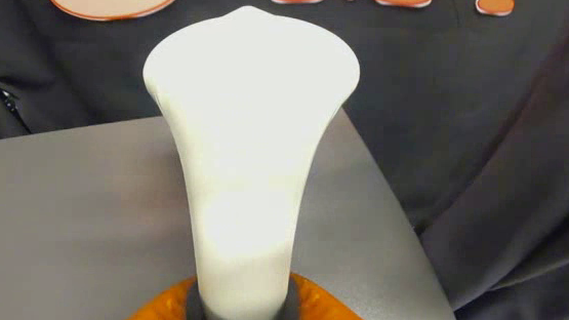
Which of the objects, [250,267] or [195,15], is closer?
[250,267]

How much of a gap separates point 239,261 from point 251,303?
0.063ft

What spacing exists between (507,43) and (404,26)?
328 millimetres

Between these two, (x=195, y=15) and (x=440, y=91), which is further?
(x=440, y=91)

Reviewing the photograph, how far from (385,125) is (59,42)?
775mm

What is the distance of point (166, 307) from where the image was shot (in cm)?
10.5

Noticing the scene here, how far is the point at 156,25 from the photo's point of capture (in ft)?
1.742

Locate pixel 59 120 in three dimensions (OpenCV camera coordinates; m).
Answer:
(-0.537, -0.102, 0.657)

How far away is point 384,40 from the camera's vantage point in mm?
610

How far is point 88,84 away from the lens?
60.4 centimetres

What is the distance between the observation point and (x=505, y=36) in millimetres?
617

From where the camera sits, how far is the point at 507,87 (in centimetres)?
74.3

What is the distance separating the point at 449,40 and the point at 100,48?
2.420 feet

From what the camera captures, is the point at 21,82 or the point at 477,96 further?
the point at 477,96

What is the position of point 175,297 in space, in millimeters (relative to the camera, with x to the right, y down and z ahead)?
(-40, 63, 113)

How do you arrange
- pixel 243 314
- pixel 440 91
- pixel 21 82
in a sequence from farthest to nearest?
pixel 440 91
pixel 21 82
pixel 243 314

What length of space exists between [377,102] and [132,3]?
571mm

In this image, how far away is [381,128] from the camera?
79.8 centimetres

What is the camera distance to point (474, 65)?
2.212ft

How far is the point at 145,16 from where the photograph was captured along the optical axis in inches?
20.17

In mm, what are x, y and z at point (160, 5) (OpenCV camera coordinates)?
(-215, -315, 498)

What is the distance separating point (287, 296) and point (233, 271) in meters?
0.026

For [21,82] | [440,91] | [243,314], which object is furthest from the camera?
[440,91]
